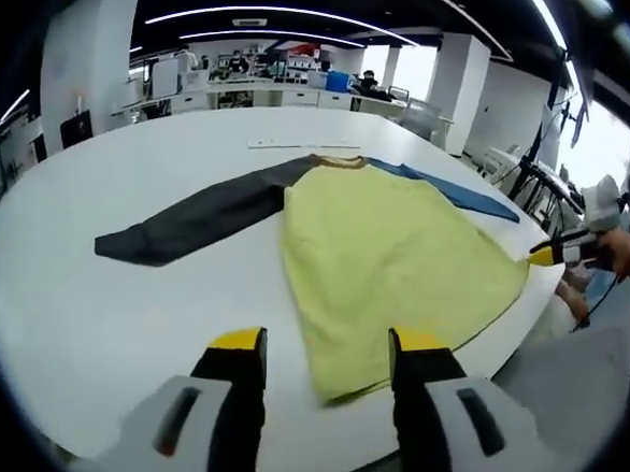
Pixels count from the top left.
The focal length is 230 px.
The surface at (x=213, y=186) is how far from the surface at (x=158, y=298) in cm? 21.4 centimetres
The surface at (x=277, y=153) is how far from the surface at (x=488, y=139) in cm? 536.5 centimetres
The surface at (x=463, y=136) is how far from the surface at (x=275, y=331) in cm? 515.1 centimetres
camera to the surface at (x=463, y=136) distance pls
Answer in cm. 365.3 centimetres
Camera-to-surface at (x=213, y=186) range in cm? 34.0 centimetres
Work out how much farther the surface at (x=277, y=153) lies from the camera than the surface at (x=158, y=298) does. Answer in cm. 29.6 centimetres
